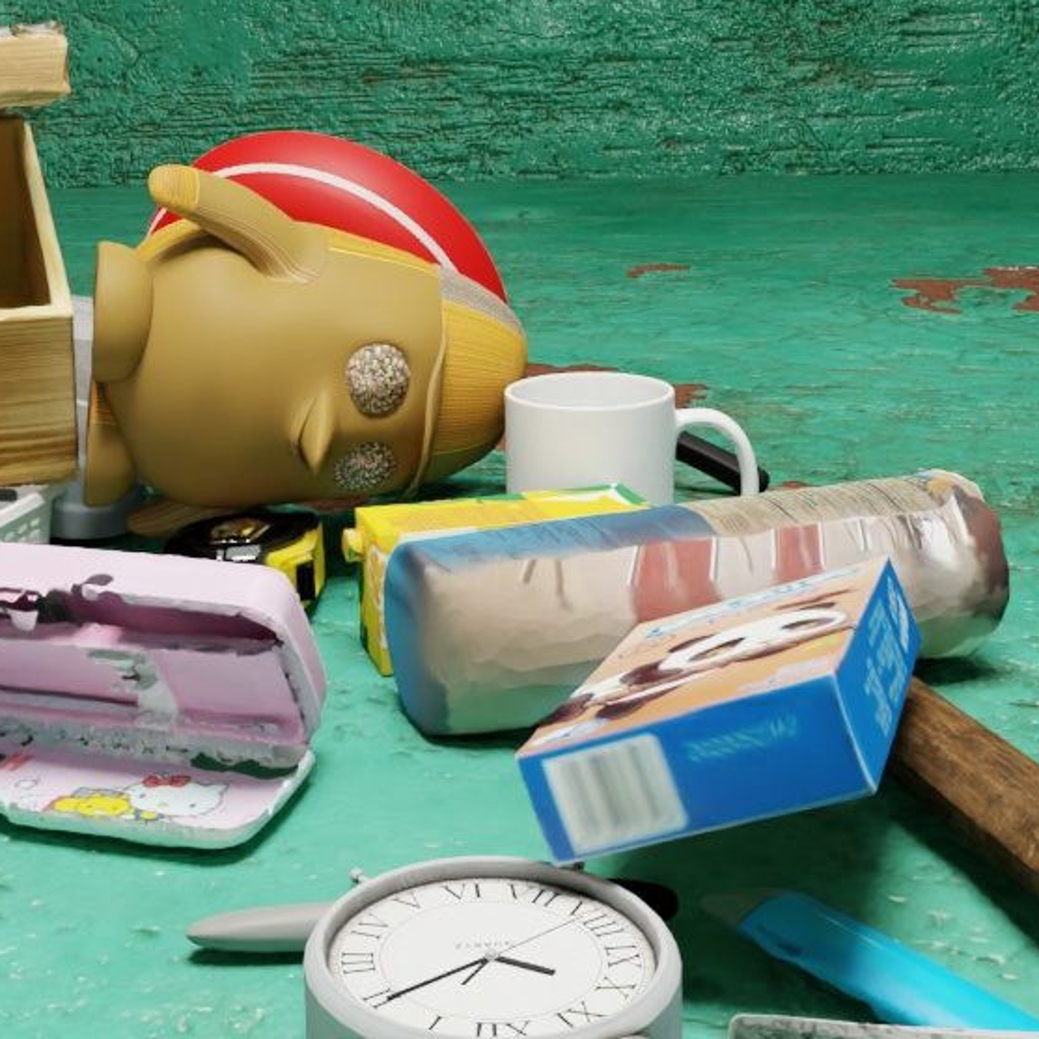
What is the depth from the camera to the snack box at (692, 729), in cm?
49.4
